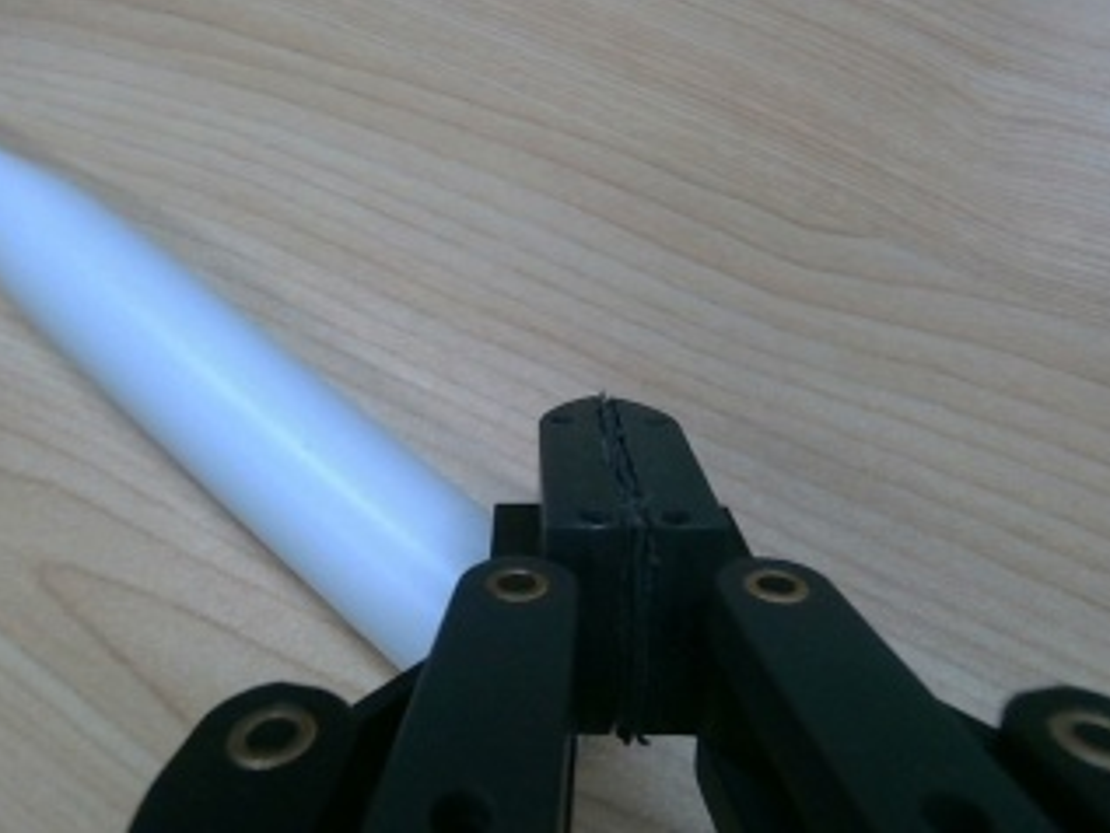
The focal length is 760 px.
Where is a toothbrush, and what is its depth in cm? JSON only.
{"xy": [344, 505], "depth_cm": 10.5}
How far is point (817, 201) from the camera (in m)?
0.160
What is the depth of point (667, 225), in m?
0.157
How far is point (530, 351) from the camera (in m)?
0.144
